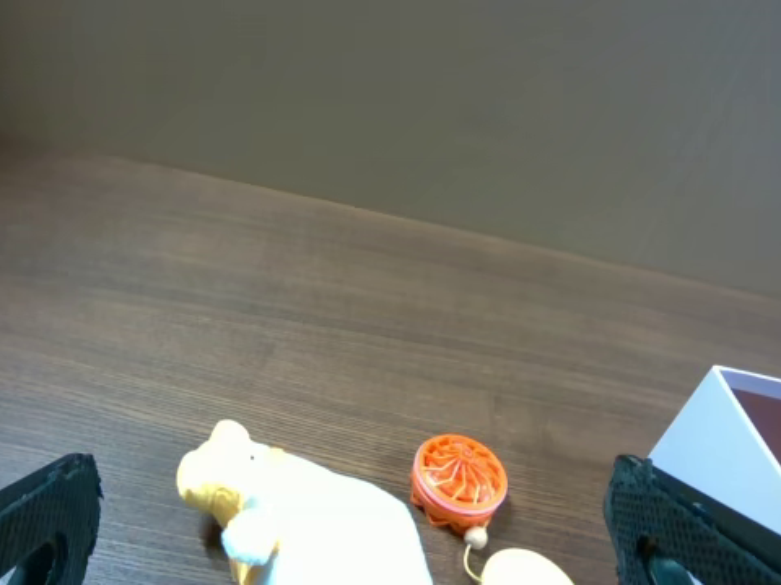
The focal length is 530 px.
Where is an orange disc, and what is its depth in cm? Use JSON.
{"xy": [458, 470], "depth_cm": 28.9}
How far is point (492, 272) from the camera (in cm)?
54.8
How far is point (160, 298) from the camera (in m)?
0.418
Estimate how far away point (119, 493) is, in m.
0.271
